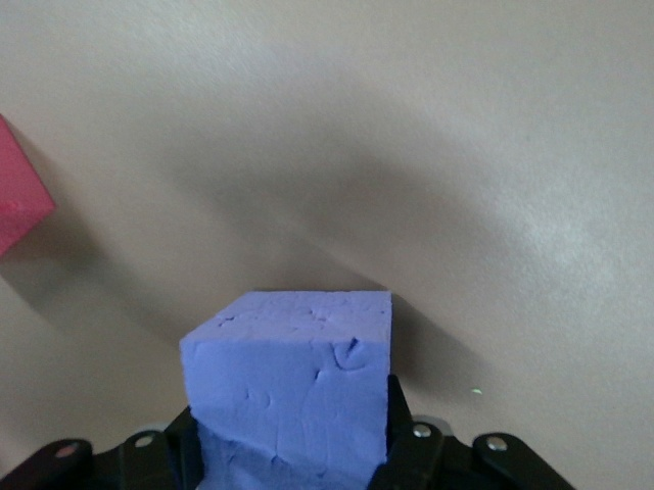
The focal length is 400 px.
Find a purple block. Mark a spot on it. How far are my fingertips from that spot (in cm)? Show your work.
Where the fingertips would meet: pixel (303, 390), depth ≈ 16.4 cm
Purple block: pixel (287, 370), depth ≈ 11.4 cm
Ahead = object depth - fingertip depth = 11.4 - 16.4 = -5.0 cm
Right of the fingertips ≈ -0.1 cm
Down from the fingertips ≈ -2.4 cm
Straight-line distance = sqrt(ahead^2 + right^2 + down^2) = sqrt((-5.0)^2 + (-0.1)^2 + (-2.4)^2) = 5.5 cm
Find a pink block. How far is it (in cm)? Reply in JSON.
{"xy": [26, 201], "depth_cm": 19.0}
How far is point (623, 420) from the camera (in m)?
0.151
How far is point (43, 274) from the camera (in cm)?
20.9
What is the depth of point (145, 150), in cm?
18.5
